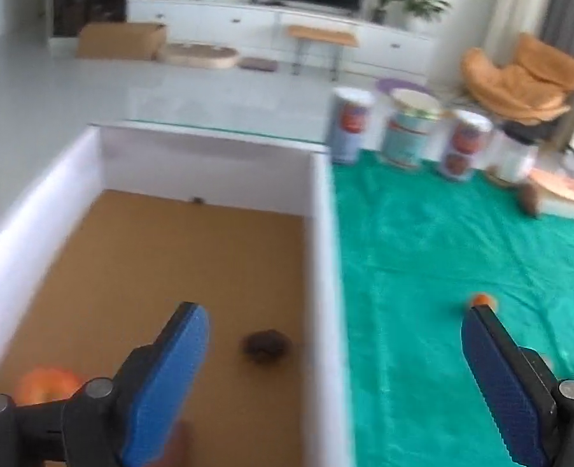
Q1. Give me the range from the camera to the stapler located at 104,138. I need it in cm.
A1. I don't see any stapler in this image.

Q2. Point to the white box, then give the depth in cm.
A2. 328,292, 28.8 cm

Q3. Which of the two, the point at 24,138 or the point at 417,51, is further from the camera?
A3. The point at 417,51.

